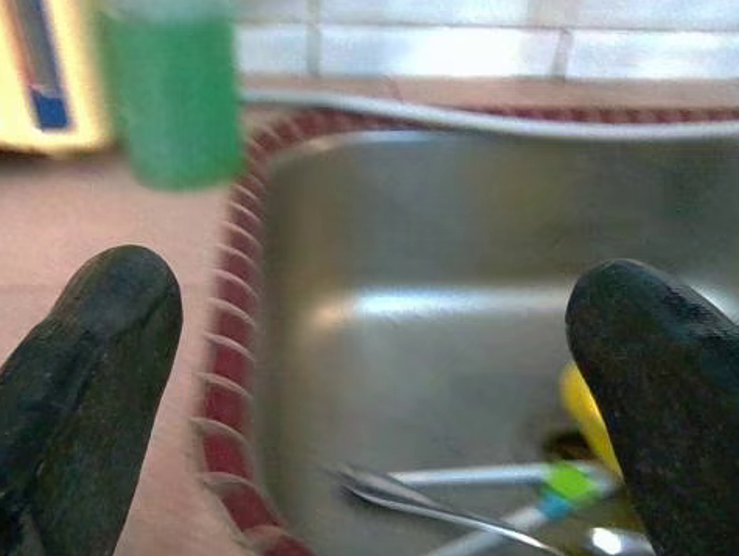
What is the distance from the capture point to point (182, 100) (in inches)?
10.86

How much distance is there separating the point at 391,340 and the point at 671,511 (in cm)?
36.9

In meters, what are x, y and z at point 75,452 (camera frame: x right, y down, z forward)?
(-0.031, 0.018, 0.065)

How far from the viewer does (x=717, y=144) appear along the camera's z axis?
0.427 metres

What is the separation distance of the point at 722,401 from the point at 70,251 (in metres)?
0.249

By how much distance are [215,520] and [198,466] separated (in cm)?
1.8

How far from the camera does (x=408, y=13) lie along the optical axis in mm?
443

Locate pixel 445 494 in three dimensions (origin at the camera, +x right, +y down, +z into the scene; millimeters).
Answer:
(41, 120, 352)

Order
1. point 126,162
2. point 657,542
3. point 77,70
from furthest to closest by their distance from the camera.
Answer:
point 126,162, point 77,70, point 657,542

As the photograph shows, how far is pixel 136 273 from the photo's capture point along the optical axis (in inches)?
3.53

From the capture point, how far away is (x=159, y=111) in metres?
0.277

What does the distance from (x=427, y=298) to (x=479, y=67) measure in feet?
0.587

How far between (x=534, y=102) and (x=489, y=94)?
0.104ft

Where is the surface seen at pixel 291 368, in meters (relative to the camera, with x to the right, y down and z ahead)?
(-0.049, 0.055, 0.384)

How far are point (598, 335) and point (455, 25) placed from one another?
0.407 meters

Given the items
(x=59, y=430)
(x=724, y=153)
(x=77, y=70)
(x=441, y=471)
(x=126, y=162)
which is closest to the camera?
(x=59, y=430)

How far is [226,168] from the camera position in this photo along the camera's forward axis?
311 millimetres

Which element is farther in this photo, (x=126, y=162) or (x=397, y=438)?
(x=397, y=438)

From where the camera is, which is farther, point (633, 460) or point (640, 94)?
point (640, 94)

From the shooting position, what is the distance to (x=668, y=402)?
0.256ft

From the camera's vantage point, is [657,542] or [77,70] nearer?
[657,542]

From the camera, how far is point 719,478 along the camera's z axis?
0.228 ft

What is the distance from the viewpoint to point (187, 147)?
0.951 feet
